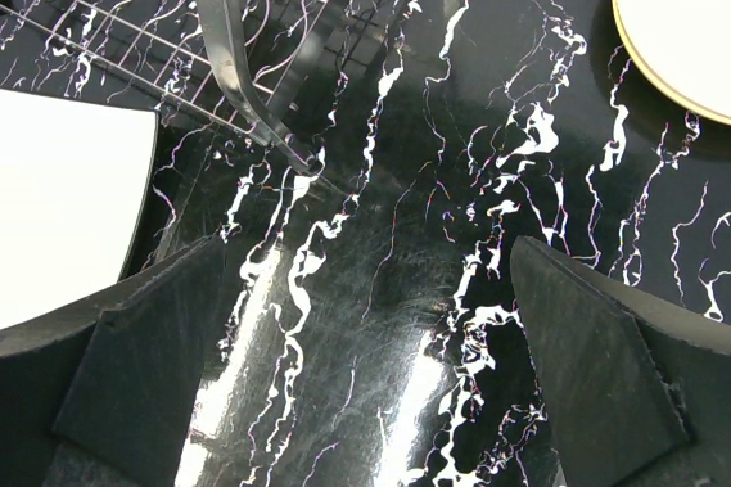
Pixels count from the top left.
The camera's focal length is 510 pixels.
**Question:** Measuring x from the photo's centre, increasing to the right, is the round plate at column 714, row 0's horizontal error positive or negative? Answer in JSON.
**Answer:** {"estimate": "positive"}

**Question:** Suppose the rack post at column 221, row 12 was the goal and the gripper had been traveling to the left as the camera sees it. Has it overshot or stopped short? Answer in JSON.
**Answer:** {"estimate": "stopped short"}

